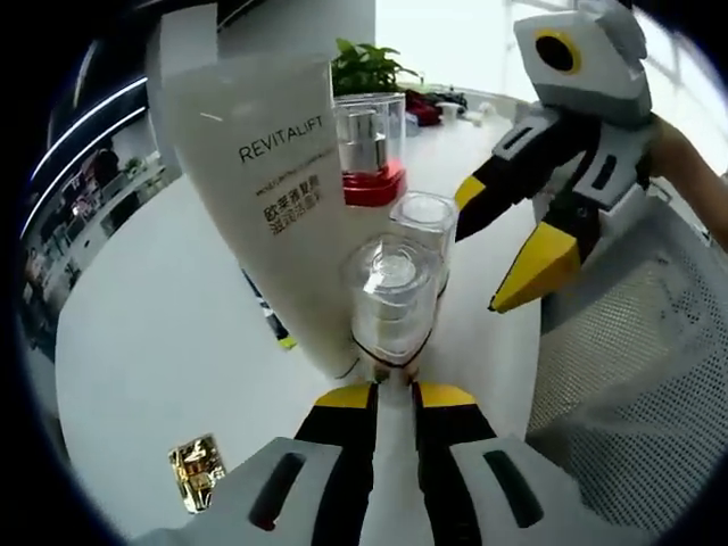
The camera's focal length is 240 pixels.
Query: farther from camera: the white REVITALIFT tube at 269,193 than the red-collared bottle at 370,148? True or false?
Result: False.
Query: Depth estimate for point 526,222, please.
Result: 11.9 inches.
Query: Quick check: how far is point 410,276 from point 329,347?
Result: 2.4 inches.
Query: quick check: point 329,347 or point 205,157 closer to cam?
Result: Point 205,157.
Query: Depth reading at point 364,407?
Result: 3.4 inches.
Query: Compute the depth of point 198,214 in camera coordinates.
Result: 14.2 inches.
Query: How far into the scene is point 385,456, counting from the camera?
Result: 5.0 inches.
